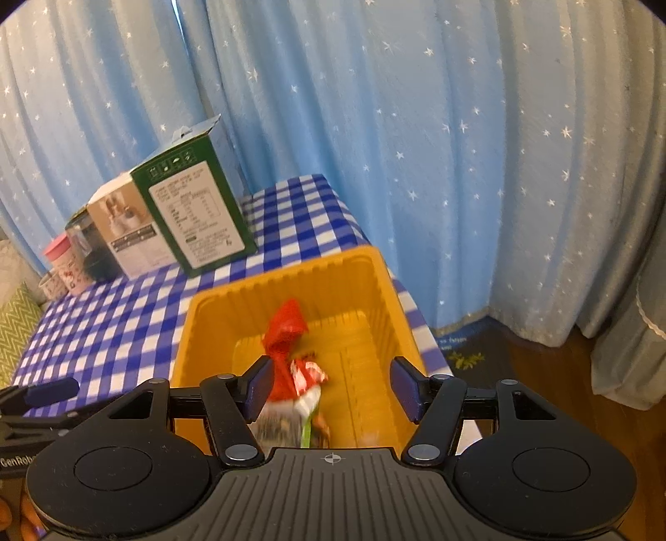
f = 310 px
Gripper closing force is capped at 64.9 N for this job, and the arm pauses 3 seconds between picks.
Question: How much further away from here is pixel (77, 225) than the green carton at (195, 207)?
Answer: 3.2 in.

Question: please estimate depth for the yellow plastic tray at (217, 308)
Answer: 12.9 in.

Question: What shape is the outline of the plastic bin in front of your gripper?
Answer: It is roughly rectangular with rounded corners.

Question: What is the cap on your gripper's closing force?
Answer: 64.9 N

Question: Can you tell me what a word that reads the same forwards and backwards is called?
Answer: A palindrome

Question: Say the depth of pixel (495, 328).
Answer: 43.3 in.

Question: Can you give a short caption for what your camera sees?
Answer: A black gripper reaches toward a yellow bin holding a few packaged items, beside a checkered cloth and starry blue curtains.

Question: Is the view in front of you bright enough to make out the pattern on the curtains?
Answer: Yes, the light is good enough to see the small white stars on them.

